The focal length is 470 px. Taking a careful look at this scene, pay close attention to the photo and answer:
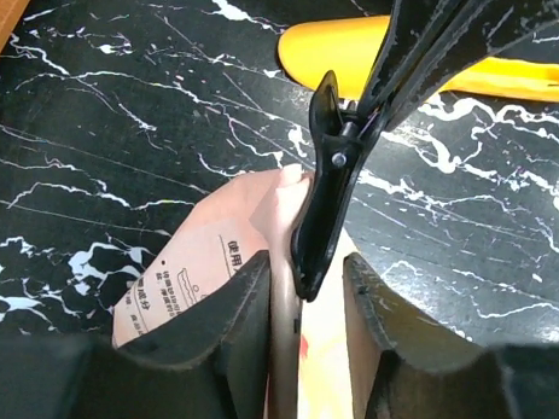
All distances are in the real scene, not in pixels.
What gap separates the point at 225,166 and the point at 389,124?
172mm

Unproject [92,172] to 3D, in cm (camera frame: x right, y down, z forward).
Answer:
(-11.1, -2.2, 28.9)

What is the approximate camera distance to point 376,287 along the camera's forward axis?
10.9 centimetres

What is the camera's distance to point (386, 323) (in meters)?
0.087

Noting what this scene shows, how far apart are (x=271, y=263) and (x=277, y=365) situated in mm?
27

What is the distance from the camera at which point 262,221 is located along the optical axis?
154 millimetres

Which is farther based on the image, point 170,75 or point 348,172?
point 170,75

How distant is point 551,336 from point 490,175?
0.406ft

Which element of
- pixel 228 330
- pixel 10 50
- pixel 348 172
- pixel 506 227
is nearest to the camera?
pixel 228 330

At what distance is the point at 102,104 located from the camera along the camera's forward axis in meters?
0.297

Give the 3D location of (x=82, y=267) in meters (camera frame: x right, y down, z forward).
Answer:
(-0.112, 0.033, 0.278)

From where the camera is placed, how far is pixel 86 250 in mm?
280

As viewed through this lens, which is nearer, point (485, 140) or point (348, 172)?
point (348, 172)

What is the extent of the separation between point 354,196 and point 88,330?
0.181m

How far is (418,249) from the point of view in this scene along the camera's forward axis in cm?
31.8

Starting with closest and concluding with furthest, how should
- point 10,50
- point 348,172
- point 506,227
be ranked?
point 348,172 < point 10,50 < point 506,227

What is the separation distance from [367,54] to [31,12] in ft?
0.698

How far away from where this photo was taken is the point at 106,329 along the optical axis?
27.5 centimetres

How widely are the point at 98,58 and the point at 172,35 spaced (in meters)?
0.049

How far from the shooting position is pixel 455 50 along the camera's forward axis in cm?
10.9

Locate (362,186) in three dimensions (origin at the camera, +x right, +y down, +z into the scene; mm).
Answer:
(57, -16, 319)

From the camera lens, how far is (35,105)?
29.0cm
